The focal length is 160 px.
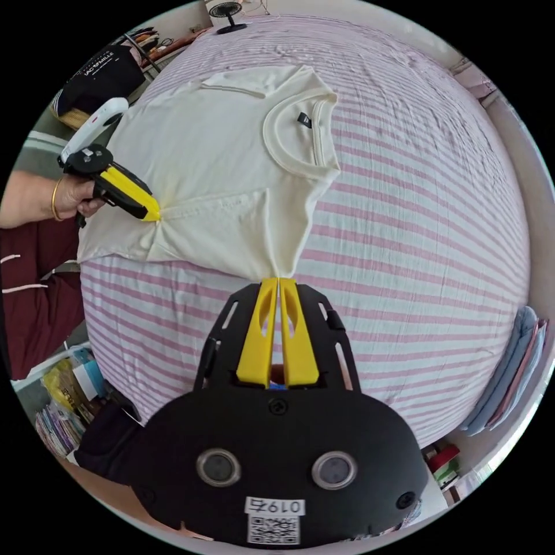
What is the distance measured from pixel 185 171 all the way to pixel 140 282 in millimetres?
258

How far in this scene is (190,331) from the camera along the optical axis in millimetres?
281

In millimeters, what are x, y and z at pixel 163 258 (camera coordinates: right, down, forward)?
(-220, -44, 261)

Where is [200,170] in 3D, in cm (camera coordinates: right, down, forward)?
(-15.4, -21.5, 25.0)

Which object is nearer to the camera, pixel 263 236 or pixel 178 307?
pixel 263 236

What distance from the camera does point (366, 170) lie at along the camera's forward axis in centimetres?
23.3

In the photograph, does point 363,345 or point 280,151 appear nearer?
point 280,151

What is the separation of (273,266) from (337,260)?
0.107m

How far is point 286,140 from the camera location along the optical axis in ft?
0.766

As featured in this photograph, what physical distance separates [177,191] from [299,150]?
24.7 centimetres

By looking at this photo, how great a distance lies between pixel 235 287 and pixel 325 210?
200mm

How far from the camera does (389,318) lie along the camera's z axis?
0.850ft

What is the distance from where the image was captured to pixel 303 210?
0.743ft

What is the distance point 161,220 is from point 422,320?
0.574m

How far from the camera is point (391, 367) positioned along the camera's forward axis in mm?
265

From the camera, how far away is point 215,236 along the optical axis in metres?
0.256

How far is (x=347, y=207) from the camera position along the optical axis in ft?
0.813

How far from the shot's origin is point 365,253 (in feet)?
0.824

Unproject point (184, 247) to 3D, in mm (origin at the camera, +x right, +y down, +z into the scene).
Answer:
(-170, -62, 259)

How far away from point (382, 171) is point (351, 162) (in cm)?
6.3
